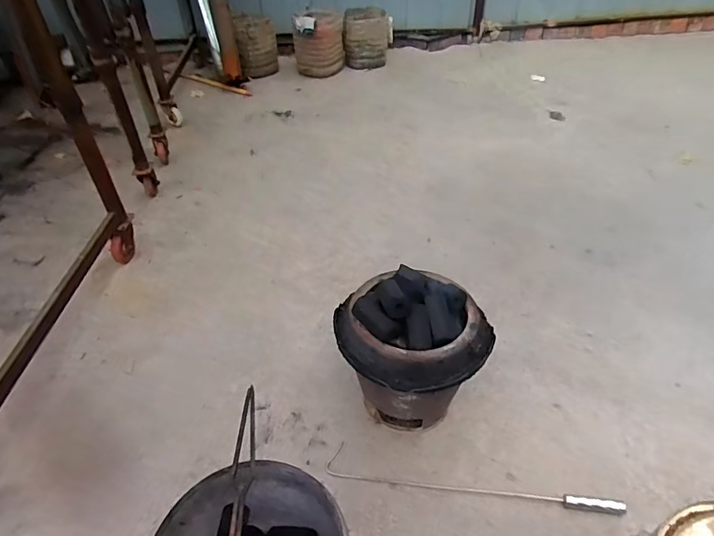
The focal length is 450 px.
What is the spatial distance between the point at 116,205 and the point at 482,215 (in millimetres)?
1255

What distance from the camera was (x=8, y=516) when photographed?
33.54 inches

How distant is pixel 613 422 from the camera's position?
0.995 metres

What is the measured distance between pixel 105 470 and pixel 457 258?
1.102m

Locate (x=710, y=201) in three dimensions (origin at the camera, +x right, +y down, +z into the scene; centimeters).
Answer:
(147.3, -27.9, 187.6)

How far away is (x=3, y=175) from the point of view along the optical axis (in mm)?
1954

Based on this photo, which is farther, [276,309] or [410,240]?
[410,240]

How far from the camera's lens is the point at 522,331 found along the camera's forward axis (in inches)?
47.43

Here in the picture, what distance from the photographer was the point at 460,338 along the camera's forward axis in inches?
32.00

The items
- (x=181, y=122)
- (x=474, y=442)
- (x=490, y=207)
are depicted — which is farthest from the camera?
(x=181, y=122)

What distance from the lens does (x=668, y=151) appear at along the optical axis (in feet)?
6.642

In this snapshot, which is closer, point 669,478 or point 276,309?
point 669,478

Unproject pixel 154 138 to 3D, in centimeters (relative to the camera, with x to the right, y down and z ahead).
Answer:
(-94.0, -59.9, 208.4)

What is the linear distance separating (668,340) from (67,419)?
4.915ft

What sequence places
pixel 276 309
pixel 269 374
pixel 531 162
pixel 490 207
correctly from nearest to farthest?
pixel 269 374 < pixel 276 309 < pixel 490 207 < pixel 531 162

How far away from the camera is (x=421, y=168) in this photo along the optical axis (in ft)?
6.497

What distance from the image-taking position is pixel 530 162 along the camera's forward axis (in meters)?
2.000

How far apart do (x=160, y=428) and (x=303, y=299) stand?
0.500 metres

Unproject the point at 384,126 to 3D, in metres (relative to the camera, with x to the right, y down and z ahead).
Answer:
(0.143, -0.730, 2.324)

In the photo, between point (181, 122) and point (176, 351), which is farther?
point (181, 122)

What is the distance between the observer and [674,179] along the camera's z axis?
74.50 inches

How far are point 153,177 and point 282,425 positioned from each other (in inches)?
50.64

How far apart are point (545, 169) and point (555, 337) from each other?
41.00 inches
